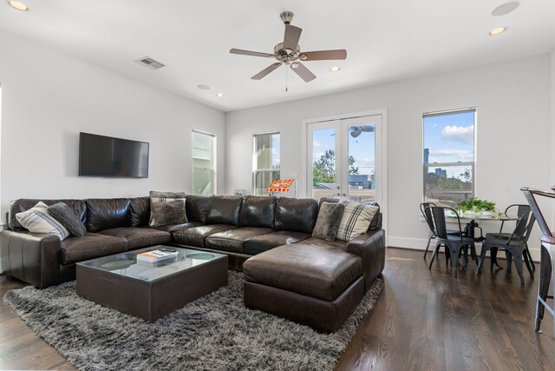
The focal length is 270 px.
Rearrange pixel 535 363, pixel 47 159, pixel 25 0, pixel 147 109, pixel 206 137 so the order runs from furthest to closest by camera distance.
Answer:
pixel 206 137
pixel 147 109
pixel 47 159
pixel 25 0
pixel 535 363

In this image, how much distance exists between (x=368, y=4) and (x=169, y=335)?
3383mm

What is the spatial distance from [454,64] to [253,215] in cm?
379

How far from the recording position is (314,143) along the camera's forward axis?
5.53 metres

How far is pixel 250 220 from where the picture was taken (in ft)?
13.0

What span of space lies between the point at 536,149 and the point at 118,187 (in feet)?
20.7

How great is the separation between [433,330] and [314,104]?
4485 mm

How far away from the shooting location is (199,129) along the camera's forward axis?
5.92 metres

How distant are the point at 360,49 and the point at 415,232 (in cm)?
303

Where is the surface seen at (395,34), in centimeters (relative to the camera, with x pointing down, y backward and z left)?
(-180, -321, -140)

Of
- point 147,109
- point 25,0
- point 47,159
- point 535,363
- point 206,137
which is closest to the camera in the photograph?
point 535,363

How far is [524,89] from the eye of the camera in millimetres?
3871

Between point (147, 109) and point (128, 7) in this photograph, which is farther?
point (147, 109)

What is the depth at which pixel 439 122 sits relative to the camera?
14.8 feet

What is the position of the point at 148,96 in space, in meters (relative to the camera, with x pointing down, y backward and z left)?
(-1.60, -4.83, 2.31)

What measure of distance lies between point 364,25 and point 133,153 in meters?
3.92

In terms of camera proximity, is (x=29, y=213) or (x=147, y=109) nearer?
(x=29, y=213)

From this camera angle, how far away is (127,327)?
1892 millimetres

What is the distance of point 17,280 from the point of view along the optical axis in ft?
9.57

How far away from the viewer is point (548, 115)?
12.3 ft

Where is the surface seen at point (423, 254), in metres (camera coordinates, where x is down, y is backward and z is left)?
(1.08, -4.26, -2.31)

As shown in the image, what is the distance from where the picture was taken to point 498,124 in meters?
4.02

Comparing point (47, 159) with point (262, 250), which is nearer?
point (262, 250)
